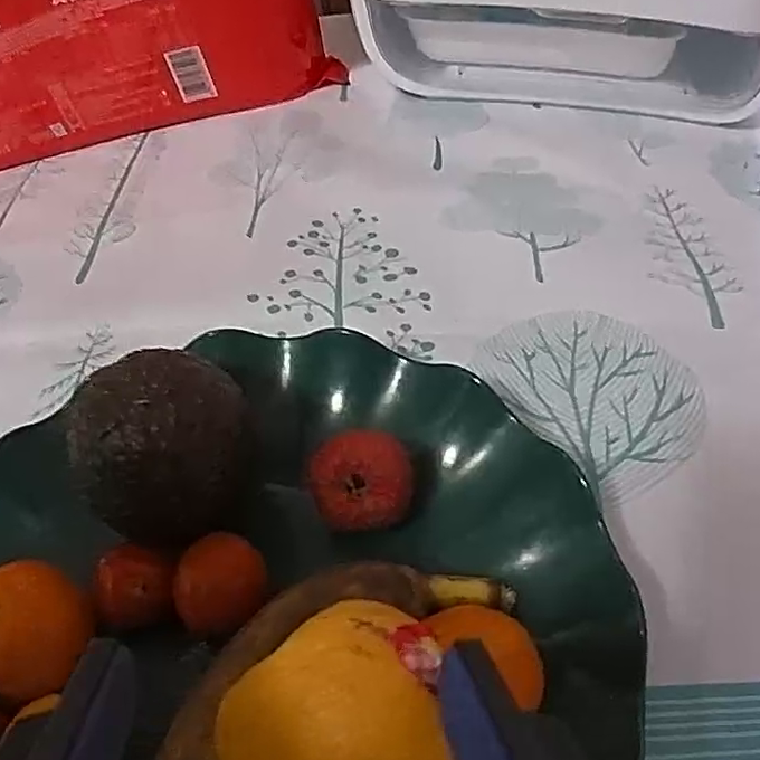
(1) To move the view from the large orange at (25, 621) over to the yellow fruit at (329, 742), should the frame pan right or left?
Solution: right
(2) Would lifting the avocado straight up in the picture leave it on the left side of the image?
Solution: yes
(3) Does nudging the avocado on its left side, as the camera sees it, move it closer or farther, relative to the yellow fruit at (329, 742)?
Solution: closer
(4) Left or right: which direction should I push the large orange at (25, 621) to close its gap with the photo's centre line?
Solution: right
